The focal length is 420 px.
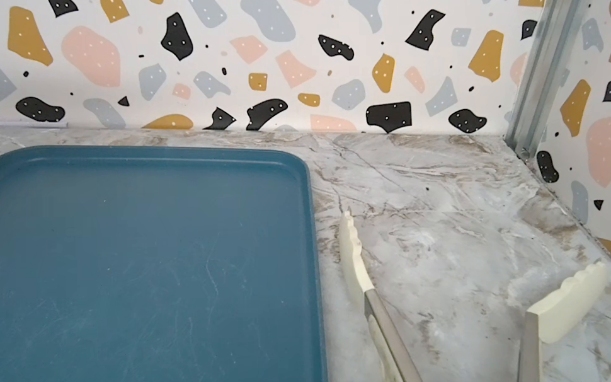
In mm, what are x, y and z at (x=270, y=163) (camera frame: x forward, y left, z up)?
(403, 31, 23)

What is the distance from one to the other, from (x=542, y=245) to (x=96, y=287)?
32.3 cm

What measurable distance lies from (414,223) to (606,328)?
14.6 cm

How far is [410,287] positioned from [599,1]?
0.357 m

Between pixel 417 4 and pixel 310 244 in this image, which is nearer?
pixel 310 244

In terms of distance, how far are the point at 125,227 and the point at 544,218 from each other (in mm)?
341

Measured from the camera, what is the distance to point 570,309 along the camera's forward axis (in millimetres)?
239

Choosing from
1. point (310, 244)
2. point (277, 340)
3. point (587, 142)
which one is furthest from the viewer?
point (587, 142)

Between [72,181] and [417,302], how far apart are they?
0.294 meters

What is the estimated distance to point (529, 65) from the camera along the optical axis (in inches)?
19.07

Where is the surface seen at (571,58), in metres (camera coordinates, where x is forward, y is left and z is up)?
(0.457, -0.295, 0.136)

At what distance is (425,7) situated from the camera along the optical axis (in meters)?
0.457

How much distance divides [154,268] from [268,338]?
3.71 inches

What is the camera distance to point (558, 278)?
29.5cm

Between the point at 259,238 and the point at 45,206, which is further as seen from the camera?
the point at 45,206

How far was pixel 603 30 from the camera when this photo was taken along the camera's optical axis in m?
0.414

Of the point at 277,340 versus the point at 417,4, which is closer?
the point at 277,340

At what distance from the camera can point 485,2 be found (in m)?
0.456

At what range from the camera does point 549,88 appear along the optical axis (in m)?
0.478

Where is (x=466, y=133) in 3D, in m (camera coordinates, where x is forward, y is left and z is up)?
(0.532, -0.207, 0.067)

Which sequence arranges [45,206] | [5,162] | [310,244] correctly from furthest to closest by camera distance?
[5,162]
[45,206]
[310,244]

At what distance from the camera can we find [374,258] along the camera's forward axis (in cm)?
30.6

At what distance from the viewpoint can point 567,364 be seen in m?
0.237
